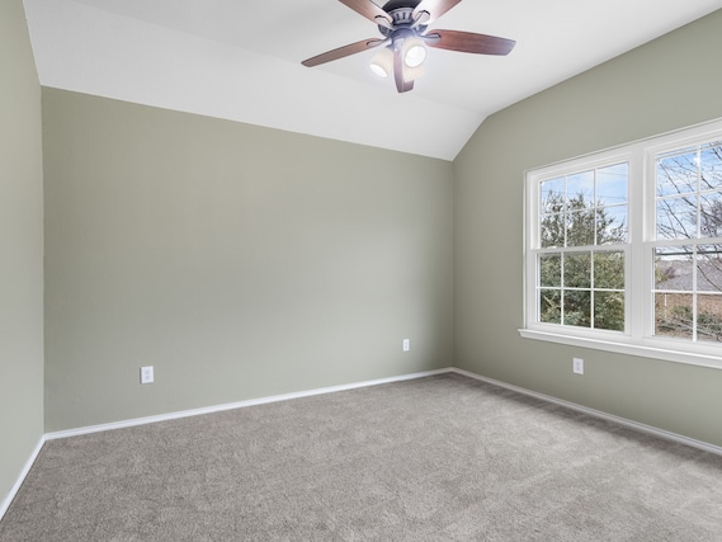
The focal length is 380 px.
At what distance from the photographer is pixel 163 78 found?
265cm

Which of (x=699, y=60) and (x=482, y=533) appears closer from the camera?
(x=482, y=533)

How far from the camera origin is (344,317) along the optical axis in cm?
364

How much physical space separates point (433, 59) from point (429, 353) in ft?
9.12

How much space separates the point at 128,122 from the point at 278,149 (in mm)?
1115

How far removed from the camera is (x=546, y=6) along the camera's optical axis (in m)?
2.27

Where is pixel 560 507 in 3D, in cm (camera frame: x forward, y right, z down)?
(182, 93, 110)

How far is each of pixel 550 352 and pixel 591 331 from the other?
0.37 meters

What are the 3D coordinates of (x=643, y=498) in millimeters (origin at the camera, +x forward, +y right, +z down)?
(1895, 1369, 1100)

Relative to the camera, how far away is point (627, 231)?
2.88 m

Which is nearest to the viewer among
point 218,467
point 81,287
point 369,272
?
point 218,467

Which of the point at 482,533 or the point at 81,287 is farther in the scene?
the point at 81,287

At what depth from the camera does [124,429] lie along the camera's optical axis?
2.64 meters

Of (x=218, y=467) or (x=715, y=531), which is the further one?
(x=218, y=467)

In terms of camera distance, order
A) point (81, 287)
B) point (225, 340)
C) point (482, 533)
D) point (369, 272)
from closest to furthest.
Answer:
point (482, 533) → point (81, 287) → point (225, 340) → point (369, 272)

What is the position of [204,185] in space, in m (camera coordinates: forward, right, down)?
(2.98, -1.22, -0.67)

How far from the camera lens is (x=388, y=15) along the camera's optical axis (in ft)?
6.36

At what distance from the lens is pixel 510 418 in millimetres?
2909

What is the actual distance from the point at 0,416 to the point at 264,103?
8.42 feet

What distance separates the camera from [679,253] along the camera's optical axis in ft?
8.63

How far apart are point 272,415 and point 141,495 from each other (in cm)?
114

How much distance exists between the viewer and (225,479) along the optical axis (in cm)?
203

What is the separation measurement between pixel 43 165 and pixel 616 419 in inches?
171
